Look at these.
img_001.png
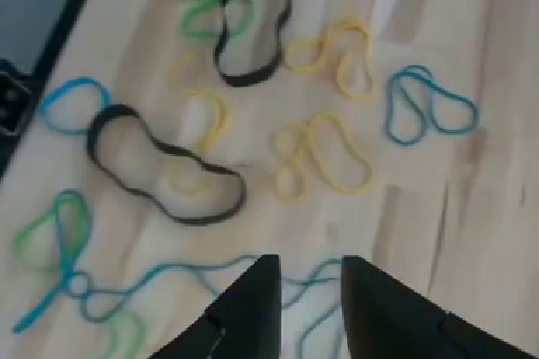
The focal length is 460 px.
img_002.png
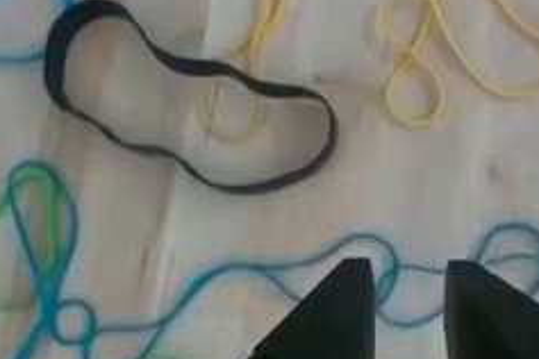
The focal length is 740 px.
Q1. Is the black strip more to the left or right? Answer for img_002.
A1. left

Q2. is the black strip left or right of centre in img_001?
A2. left

